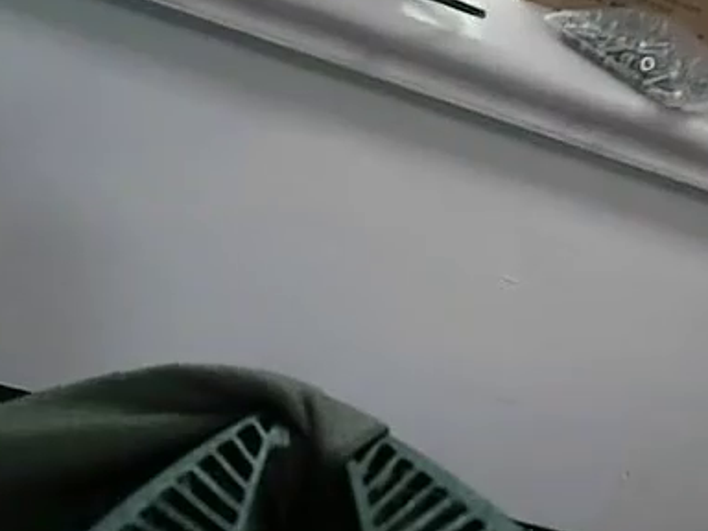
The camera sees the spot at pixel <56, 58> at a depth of 40 centimeters.
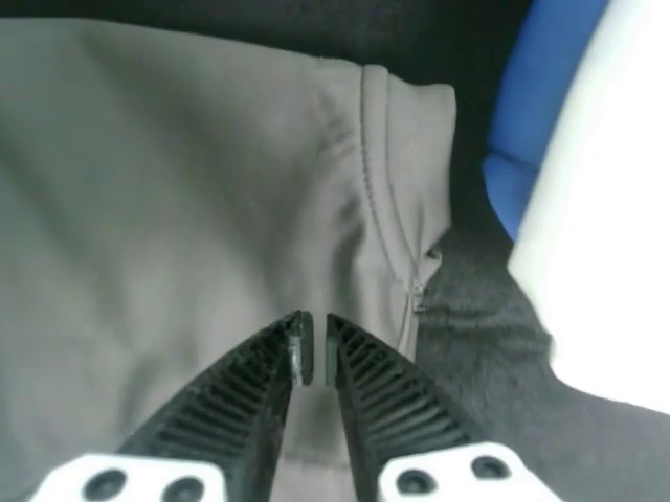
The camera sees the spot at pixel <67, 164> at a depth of 16 centimeters.
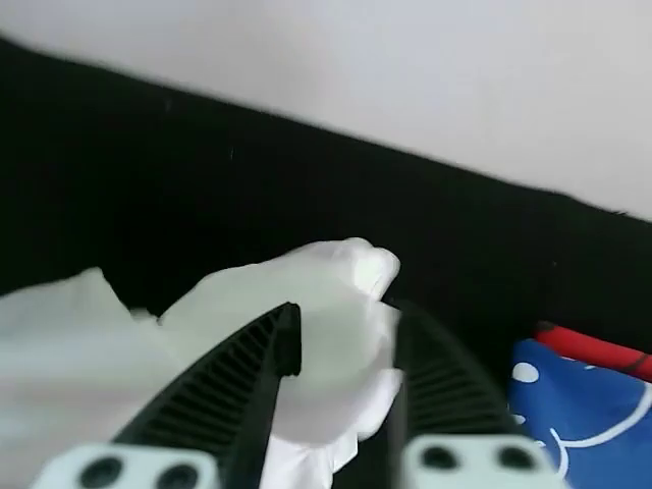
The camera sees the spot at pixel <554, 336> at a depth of 26 centimeters.
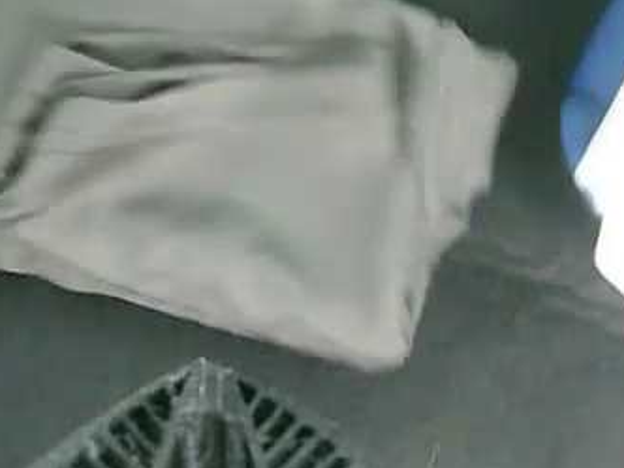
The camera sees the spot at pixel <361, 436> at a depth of 30 centimeters.
